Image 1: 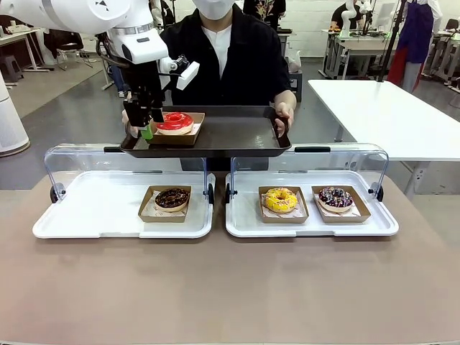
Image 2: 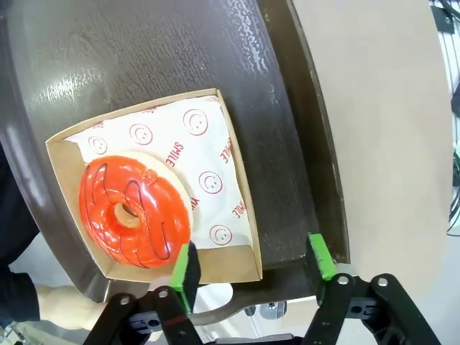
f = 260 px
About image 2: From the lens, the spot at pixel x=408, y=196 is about 15 in away.
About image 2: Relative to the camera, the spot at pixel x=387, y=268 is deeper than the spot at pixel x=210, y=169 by 11 in.
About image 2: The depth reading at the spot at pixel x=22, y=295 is 13 in.
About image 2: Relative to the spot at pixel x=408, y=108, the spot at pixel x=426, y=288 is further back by 5 in.
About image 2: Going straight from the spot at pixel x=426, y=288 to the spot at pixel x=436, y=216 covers 9 in.
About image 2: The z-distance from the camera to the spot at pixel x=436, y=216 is 16 in.
